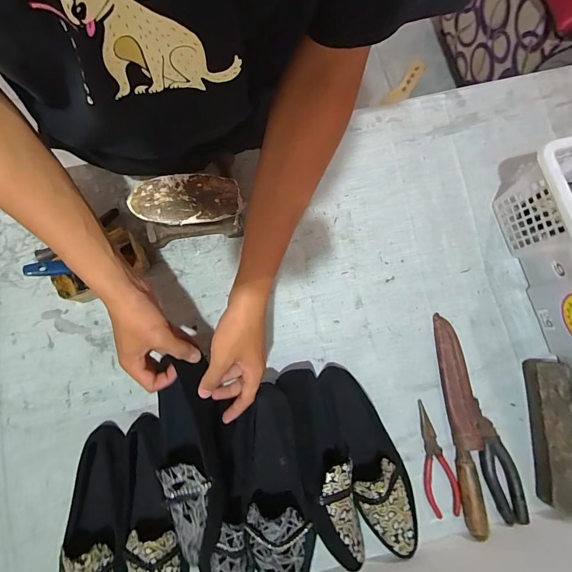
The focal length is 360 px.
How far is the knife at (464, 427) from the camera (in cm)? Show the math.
Edges: (447, 321), (484, 541)
Physical span across the view ≈ 33.3 cm
Apparent span = √((484 - 447)² + (541 - 321)²) = 223 px
Distance = focal length × physical span / apparent span = 360 × 33.3 / 223 = 53.8 cm
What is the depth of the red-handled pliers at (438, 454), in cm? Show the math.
Edges: (419, 399), (458, 516)
Physical span across the view ≈ 18.3 cm
Apparent span = √((458 - 419)² + (516 - 399)²) = 123 px
Distance = focal length × physical span / apparent span = 360 × 18.3 / 123 = 53.6 cm
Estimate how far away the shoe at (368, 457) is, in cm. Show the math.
Edges: (345, 369), (403, 559)
Physical span across the view ≈ 28.2 cm
Apparent span = √((403 - 345)² + (559 - 369)²) = 199 px
Distance = focal length × physical span / apparent span = 360 × 28.2 / 199 = 51.0 cm
